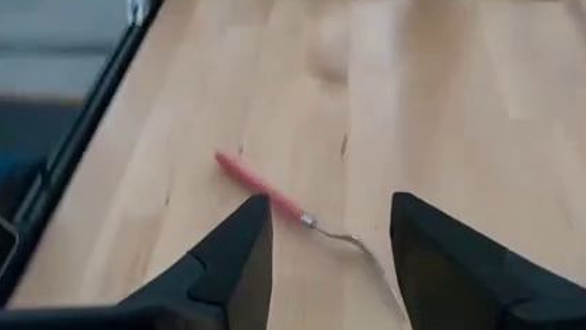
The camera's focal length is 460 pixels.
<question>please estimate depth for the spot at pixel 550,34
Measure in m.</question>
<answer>About 0.474 metres</answer>
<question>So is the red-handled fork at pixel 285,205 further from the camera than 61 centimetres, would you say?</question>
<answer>No</answer>
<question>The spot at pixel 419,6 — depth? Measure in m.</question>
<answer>About 0.520 metres</answer>
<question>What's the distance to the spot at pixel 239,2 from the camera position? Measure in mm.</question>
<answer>About 549 millimetres</answer>
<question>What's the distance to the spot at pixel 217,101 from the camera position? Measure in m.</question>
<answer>About 0.438 metres</answer>
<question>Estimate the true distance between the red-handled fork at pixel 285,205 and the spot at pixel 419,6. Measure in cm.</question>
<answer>About 31.4 centimetres</answer>
